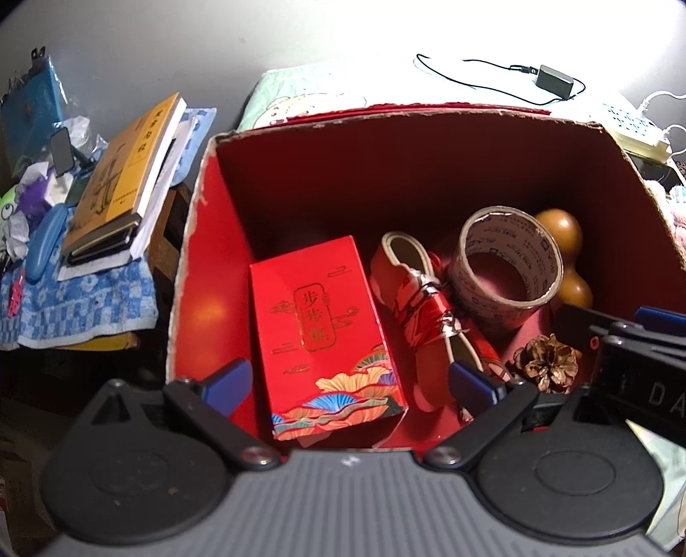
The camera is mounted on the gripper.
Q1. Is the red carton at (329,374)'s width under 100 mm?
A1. Yes

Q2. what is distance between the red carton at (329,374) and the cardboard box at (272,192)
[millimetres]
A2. 130 mm

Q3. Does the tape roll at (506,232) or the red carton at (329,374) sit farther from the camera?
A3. The tape roll

